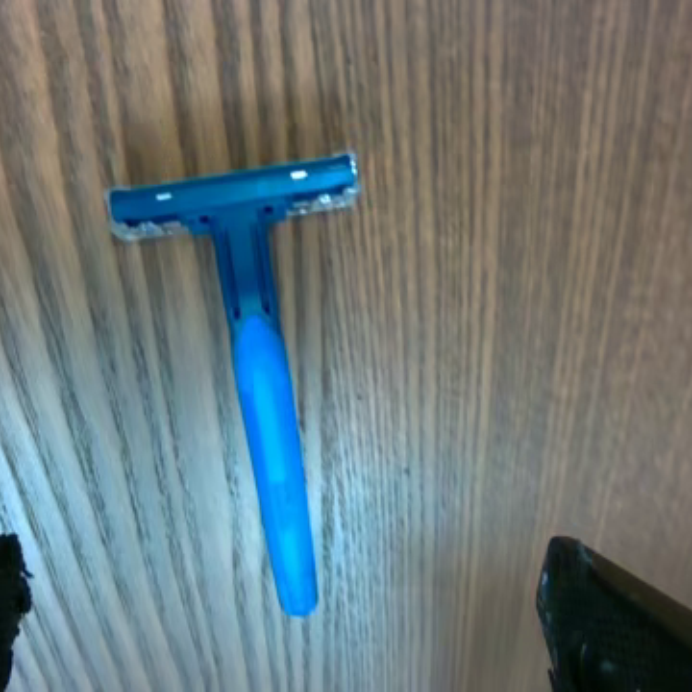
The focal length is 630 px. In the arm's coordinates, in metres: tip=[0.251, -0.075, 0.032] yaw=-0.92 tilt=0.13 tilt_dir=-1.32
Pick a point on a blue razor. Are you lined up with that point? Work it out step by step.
Blue razor: pixel (227, 208)
Spot straight below the gripper: (262, 448)
Offset right in the picture ≈ -0.005 m
Offset up in the picture ≈ 0.046 m
Picture right, in the arm's axes = (cos(yaw), sin(yaw)) = (cos(-0.92), sin(-0.92)) = (0.606, -0.796)
Picture up, in the arm's axes = (-sin(yaw), cos(yaw)) = (0.796, 0.606)
Move = offset right × picture right + offset up × picture up = -0.005 × (0.606, -0.796) + 0.046 × (0.796, 0.606) = (0.034, 0.032) m
Target = tip + move = (0.251, -0.075) + (0.034, 0.032) = (0.285, -0.043) m
Length of the move = √(0.034² + 0.032²) = 0.047 m
Lined up (within 0.02 m)? 0.047 ≥ 0.02, so no
